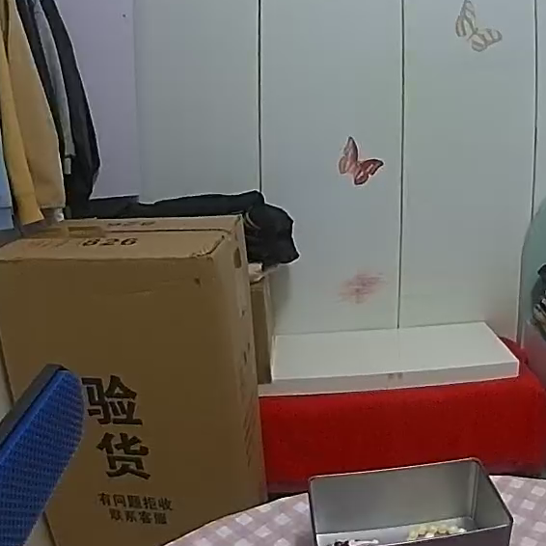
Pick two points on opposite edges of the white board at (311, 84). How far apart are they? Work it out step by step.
True size ≈ 40.1 cm
Opposite edges: (260, 84), (401, 84)
Size in the image = 401 - 260 = 141 px
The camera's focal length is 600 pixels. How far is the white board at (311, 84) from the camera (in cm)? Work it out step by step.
Distance = focal length * true size / size in the image = 600 * 40.1 / 141 = 170.6 cm
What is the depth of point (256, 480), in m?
1.21
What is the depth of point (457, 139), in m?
1.71
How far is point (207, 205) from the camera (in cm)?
147.9
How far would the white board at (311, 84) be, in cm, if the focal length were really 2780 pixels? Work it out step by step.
Distance = focal length * true size / size in the image = 2780 * 40.1 / 141 = 790.6 cm
